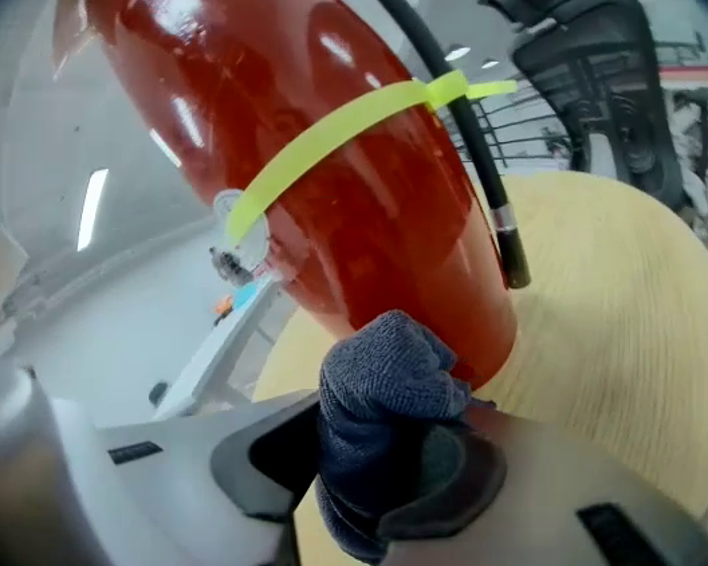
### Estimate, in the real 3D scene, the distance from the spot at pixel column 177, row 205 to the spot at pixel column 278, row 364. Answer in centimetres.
602.5 cm

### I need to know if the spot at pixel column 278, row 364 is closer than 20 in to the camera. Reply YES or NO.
YES

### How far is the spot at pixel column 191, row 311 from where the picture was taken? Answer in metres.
Approximately 3.768 m.

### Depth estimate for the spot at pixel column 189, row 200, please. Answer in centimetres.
444.2 cm.

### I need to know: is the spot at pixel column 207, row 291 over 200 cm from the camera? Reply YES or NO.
YES

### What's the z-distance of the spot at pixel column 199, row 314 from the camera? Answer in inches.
The camera is 153.9 in from the spot at pixel column 199, row 314.

